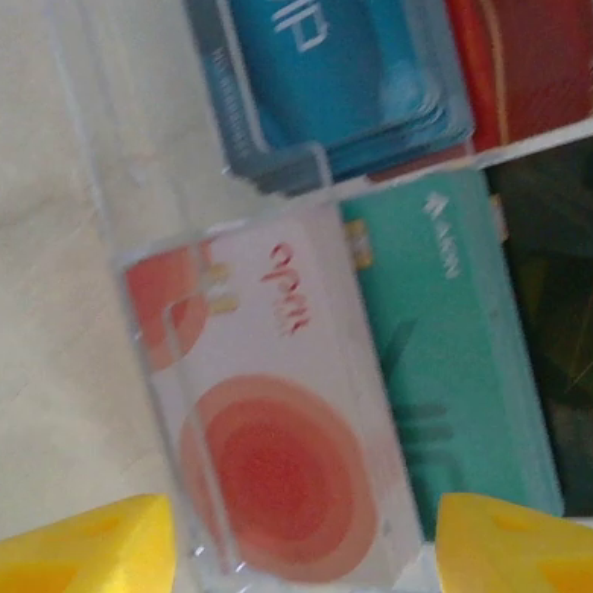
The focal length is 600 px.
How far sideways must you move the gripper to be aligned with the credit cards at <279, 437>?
0.6 centimetres left

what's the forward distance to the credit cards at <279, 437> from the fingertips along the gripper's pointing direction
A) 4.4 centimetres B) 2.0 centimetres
A) 4.4 centimetres

